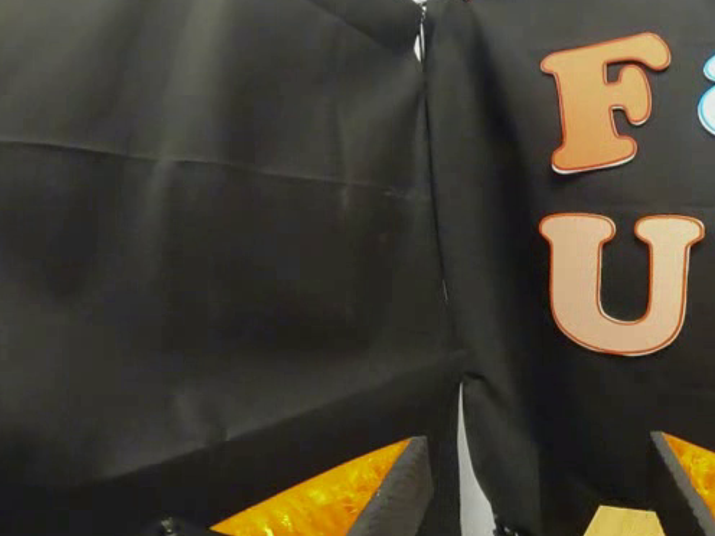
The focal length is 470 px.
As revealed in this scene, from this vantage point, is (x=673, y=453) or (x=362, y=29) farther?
(x=362, y=29)

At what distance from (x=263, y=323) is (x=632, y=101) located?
735 millimetres

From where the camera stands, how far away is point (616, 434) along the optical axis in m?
0.71

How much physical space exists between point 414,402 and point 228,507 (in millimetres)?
419

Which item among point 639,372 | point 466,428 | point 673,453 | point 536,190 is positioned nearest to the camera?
point 673,453

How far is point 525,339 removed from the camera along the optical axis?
855 mm

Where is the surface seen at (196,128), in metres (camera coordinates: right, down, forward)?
(-0.228, -0.196, 0.568)

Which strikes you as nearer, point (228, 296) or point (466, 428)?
point (228, 296)

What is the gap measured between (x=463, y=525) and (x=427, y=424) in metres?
0.54

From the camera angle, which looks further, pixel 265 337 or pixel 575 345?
pixel 575 345

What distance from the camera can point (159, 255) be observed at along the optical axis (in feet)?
1.72

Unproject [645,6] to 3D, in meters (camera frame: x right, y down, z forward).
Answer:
(0.503, -0.594, 0.631)

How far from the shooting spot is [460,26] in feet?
2.95

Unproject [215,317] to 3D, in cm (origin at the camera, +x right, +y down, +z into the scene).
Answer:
(-18.5, 7.0, 56.9)

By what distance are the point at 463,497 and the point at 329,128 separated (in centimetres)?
103.1

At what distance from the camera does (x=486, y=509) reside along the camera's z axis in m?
1.03

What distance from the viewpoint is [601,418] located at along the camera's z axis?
2.405ft

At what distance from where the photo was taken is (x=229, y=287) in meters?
0.59

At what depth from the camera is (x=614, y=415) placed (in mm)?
713

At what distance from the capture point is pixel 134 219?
503mm

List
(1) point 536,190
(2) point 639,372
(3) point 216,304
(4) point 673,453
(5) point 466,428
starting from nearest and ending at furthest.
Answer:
1. (4) point 673,453
2. (3) point 216,304
3. (2) point 639,372
4. (1) point 536,190
5. (5) point 466,428

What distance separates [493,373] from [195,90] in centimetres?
79.4

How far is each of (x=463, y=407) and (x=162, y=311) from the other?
689 millimetres
